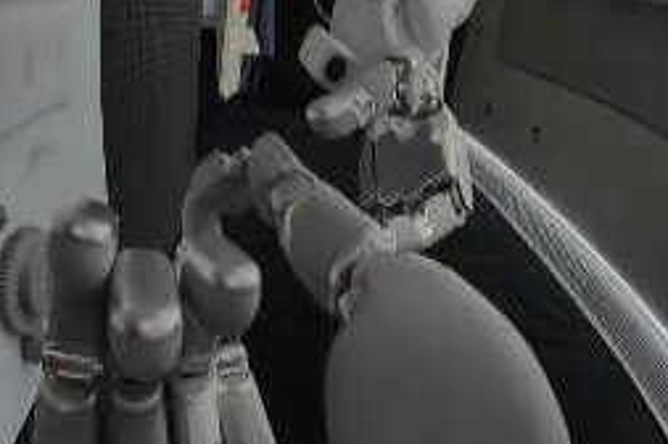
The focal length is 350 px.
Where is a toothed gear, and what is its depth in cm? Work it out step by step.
Pixel: (22, 260)
Edges: (21, 228), (21, 336)
Apparent size = 336 - 228 = 108 px
Real size ≈ 5.8 cm
Depth = focal length * real size / apparent size = 350 * 5.8 / 108 = 18.8 cm
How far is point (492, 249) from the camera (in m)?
1.829
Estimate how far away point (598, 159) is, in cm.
131.5
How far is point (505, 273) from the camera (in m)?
1.662
